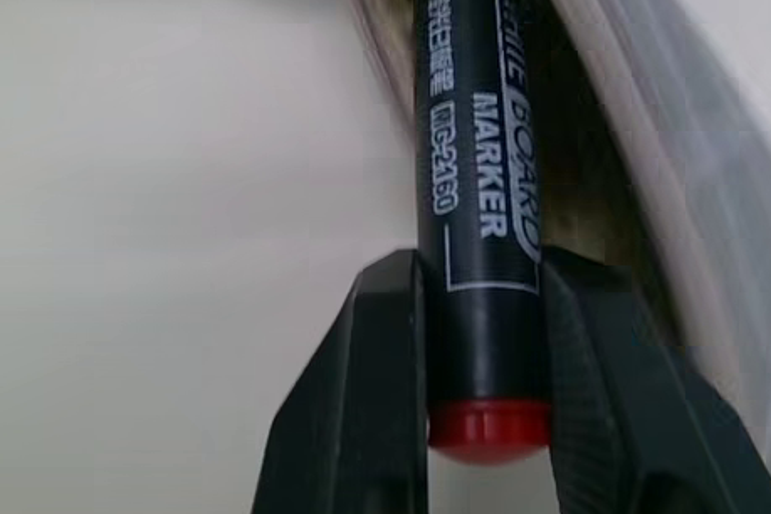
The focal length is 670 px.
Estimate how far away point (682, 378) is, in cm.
6.5
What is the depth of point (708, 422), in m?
0.062
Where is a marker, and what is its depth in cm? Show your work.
Location: (477, 185)
Edges: (418, 138), (532, 132)
Size in the image = sqrt((532 - 418)**2 + (138 - 132)**2) = 114 px
Physical size ~ 1.7 cm
Distance from the camera = focal length * physical size / size in the image = 670 * 1.7 / 114 = 10.0 cm
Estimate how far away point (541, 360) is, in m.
0.085
